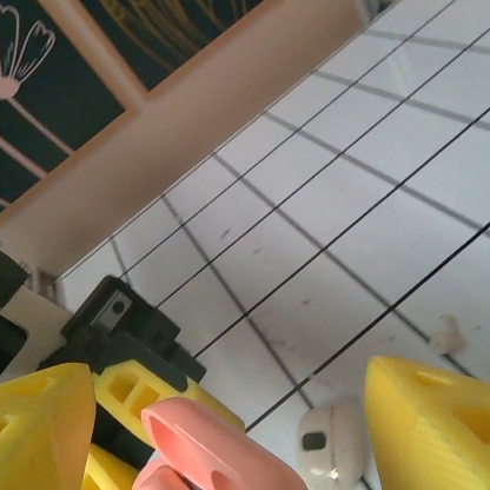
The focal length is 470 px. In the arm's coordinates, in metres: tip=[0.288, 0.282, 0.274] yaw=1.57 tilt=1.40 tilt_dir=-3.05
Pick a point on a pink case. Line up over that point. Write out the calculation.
Pink case: at (202, 449)
Where the gripper would land: (299, 458)
Offset right in the picture ≈ -0.022 m
Offset up in the picture ≈ 0.004 m
Picture right, in the arm's axes = (cos(yaw), sin(yaw)) = (cos(1.57), sin(1.57)) = (0.001, 1.000)
Picture up, in the arm's axes = (-sin(yaw), cos(yaw)) = (-1.000, 0.001)
Move = offset right × picture right + offset up × picture up = -0.022 × (0.001, 1.000) + 0.004 × (-1.000, 0.001) = (-0.004, -0.022) m
Goal = tip + move = (0.288, 0.282) + (-0.004, -0.022) = (0.284, 0.260) m
Length of the move = √((-0.004)² + (-0.022)²) = 0.022 m
Already lined up (within 0.02 m)? 0.022 ≥ 0.02, so no
